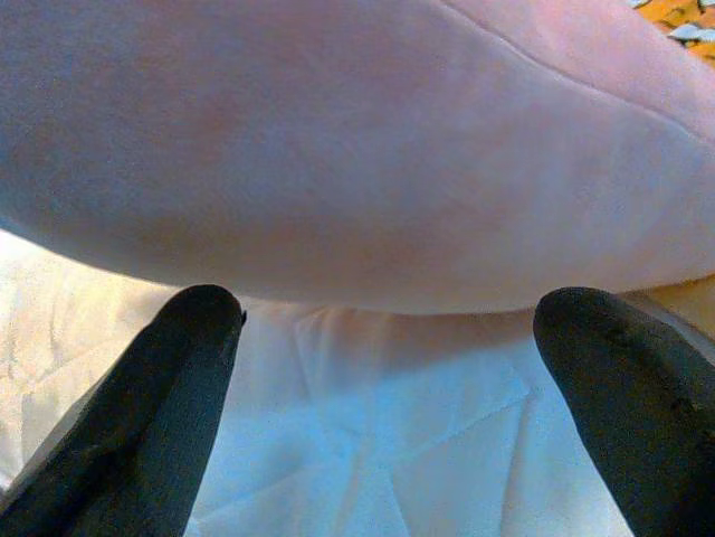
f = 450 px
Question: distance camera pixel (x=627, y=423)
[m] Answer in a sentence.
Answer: Pixel (x=627, y=423) appears at a camera distance of 0.074 metres.

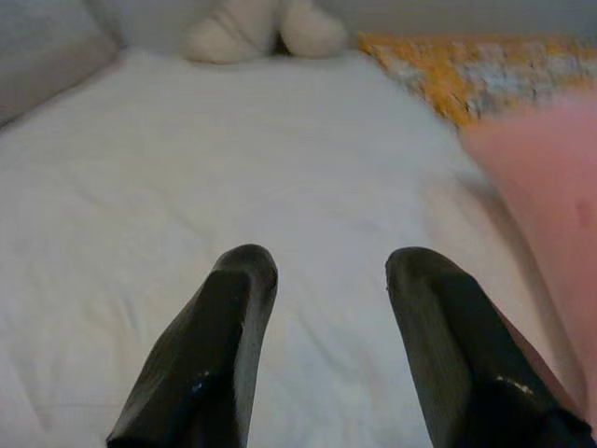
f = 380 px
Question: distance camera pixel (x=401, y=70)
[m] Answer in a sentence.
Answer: Pixel (x=401, y=70) appears at a camera distance of 0.996 metres.

